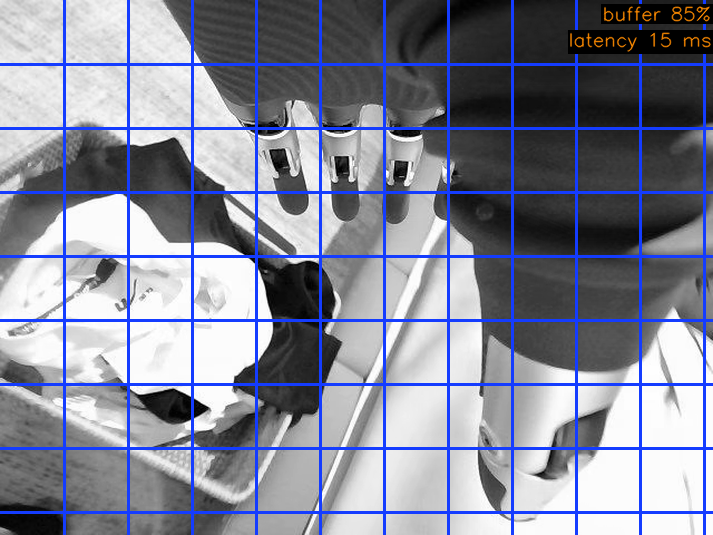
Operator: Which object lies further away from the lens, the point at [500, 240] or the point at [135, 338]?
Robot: I think the point at [135, 338].
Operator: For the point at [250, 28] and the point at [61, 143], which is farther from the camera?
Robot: The point at [61, 143] is further away.
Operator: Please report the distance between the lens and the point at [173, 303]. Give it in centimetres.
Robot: The camera is 34.1 centimetres from the point at [173, 303].
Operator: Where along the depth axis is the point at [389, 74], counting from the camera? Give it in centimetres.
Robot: Approximately 7.0 centimetres.
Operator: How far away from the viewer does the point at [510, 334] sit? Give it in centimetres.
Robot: 7.4 centimetres.
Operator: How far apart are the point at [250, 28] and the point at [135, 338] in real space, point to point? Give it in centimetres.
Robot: Looks like 35.0 centimetres.
